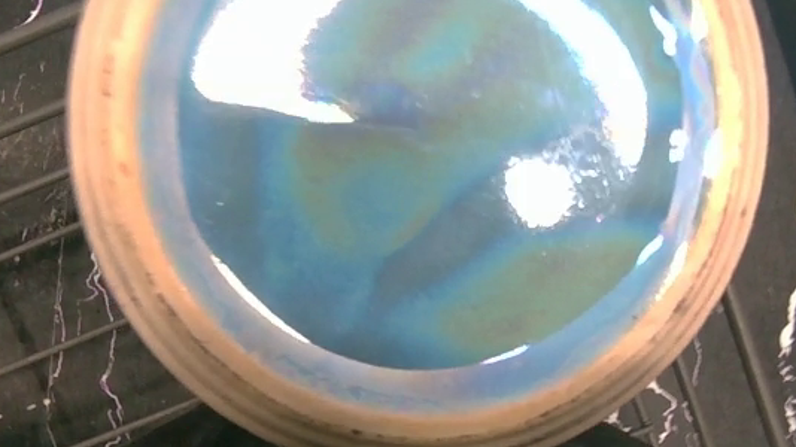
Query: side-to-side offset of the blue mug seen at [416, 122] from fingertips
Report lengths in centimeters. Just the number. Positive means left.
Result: -1.0
